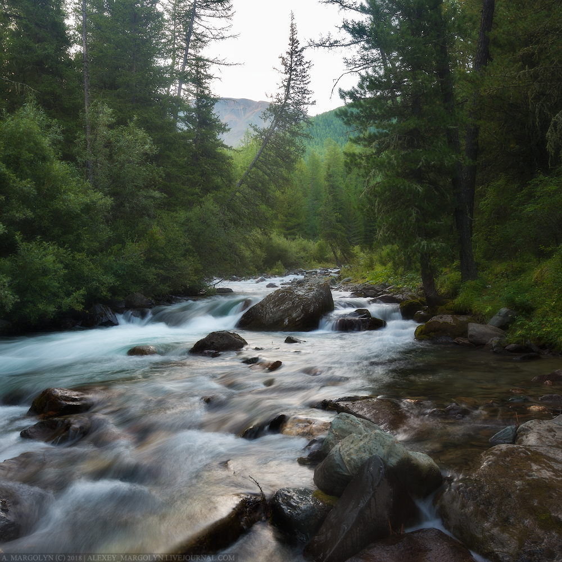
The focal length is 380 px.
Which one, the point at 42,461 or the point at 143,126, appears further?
the point at 143,126

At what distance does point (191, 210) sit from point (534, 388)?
19.3 m

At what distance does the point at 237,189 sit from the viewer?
2523 centimetres

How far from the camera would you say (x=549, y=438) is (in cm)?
414

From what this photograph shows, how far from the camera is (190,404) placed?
22.9ft

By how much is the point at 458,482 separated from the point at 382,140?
436 inches

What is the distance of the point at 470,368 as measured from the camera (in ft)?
27.1

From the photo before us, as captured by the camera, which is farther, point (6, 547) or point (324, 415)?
point (324, 415)

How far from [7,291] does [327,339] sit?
366 inches

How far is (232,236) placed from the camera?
74.5ft

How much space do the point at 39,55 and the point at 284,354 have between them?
68.8 feet

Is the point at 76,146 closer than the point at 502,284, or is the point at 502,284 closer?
the point at 502,284

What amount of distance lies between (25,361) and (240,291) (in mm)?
14834

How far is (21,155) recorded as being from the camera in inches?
472

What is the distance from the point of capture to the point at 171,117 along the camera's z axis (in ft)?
81.7

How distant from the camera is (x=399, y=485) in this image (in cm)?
353

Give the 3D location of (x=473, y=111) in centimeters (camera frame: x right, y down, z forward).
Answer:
(716, -631, 1409)

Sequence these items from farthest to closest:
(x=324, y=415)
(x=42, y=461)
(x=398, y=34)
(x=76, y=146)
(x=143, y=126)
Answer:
(x=143, y=126) → (x=76, y=146) → (x=398, y=34) → (x=324, y=415) → (x=42, y=461)

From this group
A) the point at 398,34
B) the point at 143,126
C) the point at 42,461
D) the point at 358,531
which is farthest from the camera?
the point at 143,126

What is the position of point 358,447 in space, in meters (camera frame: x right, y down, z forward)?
(0.77, 1.67, 3.79)

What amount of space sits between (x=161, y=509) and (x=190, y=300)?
1632 centimetres

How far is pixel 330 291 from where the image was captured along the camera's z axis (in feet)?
50.9

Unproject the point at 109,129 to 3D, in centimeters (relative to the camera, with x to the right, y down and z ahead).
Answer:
(-890, -788, 1970)
